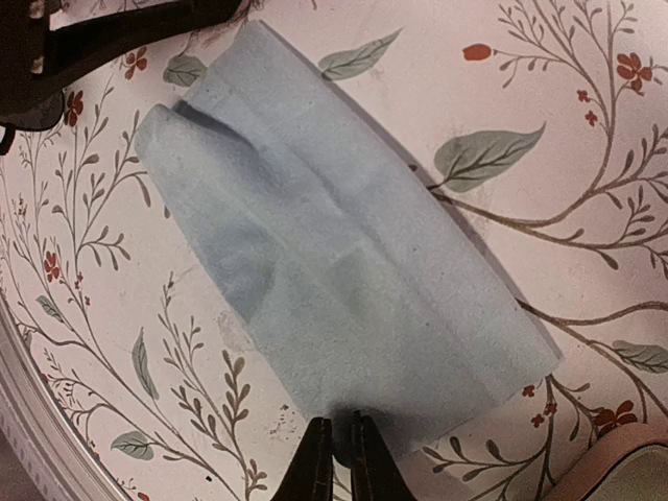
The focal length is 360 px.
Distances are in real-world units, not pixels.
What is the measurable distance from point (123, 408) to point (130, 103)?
127 mm

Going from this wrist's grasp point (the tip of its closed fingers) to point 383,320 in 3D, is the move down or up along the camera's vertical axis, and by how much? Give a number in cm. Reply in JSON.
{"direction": "up", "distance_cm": 3.3}

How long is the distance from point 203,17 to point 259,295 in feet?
0.29

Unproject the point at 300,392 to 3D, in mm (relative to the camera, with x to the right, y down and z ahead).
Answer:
(-11, 43, 100)

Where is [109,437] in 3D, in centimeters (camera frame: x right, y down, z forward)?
(-10.8, 9.0, 12.9)

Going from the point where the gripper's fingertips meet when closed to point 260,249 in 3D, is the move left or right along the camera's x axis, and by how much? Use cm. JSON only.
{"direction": "left", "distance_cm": 2.3}

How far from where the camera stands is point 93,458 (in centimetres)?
13.6

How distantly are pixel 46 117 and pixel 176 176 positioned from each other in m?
0.10

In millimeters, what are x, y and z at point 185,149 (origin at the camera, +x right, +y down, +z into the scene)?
(-49, -32, 106)

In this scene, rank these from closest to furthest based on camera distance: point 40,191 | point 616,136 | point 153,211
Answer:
1. point 616,136
2. point 153,211
3. point 40,191

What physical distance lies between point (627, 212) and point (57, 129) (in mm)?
232

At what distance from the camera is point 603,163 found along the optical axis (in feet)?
0.25

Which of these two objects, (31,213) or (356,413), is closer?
(356,413)

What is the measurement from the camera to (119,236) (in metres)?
0.12

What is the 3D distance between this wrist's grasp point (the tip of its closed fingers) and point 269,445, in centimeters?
2.9

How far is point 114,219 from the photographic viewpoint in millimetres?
121

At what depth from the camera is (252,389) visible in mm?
105

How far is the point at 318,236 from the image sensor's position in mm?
95

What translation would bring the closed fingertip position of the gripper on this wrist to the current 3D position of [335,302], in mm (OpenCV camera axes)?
(-1, -38, 3)

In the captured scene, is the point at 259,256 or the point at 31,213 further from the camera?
the point at 31,213

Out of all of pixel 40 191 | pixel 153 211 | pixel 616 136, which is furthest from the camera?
pixel 40 191

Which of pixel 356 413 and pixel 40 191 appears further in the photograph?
pixel 40 191

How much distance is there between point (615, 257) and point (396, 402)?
0.238ft

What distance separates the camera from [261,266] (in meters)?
0.10

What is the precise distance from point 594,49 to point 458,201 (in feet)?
0.21

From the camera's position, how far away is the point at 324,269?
0.10m

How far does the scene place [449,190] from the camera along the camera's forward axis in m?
0.09
